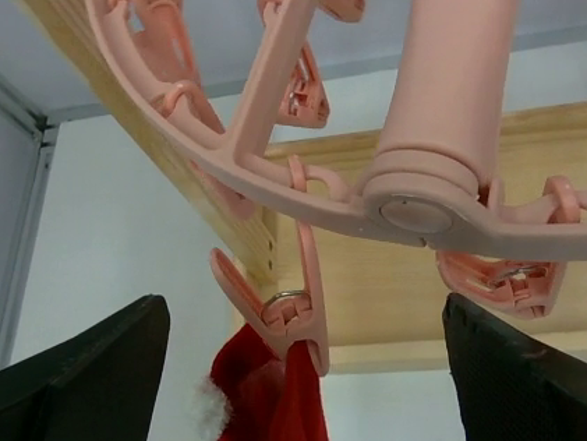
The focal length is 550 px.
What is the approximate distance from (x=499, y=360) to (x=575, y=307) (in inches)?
17.36

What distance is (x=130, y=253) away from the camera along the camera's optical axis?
0.632 meters

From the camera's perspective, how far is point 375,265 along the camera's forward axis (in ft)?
1.800

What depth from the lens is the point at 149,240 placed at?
633 millimetres

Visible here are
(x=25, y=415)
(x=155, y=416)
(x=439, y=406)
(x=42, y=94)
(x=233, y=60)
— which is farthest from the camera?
(x=42, y=94)

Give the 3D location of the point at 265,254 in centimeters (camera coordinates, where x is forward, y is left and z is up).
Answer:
(53.7, 2.7, -3.4)

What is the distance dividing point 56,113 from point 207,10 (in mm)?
290

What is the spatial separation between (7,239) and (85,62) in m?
0.539

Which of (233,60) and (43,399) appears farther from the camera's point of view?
(233,60)

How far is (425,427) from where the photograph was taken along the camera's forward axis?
47.5 cm

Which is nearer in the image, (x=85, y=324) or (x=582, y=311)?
(x=582, y=311)

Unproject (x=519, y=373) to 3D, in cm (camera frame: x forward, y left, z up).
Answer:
(9.4, -4.0, -2.7)

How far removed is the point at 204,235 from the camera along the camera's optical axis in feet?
2.027

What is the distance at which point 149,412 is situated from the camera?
5.13 inches

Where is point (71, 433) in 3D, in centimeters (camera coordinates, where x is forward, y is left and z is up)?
(9.0, 3.7, -3.6)

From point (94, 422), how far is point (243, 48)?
24.44 inches

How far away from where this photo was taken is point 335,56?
0.679m

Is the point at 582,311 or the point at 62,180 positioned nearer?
the point at 582,311

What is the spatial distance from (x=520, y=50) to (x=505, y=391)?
0.613 meters

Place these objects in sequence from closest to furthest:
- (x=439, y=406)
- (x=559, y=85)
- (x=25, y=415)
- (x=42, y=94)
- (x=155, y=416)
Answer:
(x=25, y=415) < (x=439, y=406) < (x=155, y=416) < (x=559, y=85) < (x=42, y=94)

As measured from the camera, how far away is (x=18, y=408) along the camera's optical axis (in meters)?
0.075

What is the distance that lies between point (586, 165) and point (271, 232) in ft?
1.071

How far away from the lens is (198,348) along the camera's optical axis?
561 millimetres
